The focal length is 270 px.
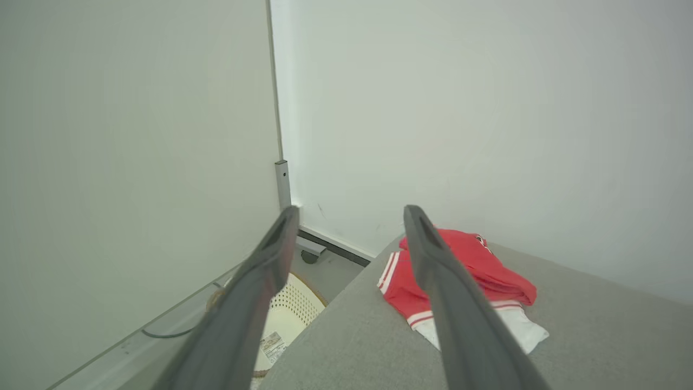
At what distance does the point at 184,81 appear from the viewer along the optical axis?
23.43 inches

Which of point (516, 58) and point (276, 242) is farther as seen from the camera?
point (516, 58)

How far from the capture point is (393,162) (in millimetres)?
779

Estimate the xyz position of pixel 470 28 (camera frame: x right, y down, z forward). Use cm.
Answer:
(27.1, -39.2, 56.5)

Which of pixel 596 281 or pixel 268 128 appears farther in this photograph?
pixel 268 128

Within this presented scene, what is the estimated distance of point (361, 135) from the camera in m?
0.811

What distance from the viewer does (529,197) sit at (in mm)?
607

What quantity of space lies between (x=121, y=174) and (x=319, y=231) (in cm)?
66.7

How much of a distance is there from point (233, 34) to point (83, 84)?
0.366 m

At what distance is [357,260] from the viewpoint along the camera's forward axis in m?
0.984

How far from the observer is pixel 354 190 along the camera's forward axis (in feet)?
2.944

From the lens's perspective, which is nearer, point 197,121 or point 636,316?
point 636,316

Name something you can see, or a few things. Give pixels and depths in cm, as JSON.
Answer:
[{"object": "grey table", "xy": [595, 336], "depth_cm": 33.1}, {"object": "white perforated basket", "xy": [295, 312], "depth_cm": 76.4}]

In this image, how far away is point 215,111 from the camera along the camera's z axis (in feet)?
2.223

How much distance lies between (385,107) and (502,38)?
1.006ft

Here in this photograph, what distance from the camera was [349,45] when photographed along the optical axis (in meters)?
0.735

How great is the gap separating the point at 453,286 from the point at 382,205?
78.3cm

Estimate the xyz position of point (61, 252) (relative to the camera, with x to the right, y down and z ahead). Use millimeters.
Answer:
(-546, 88, 473)
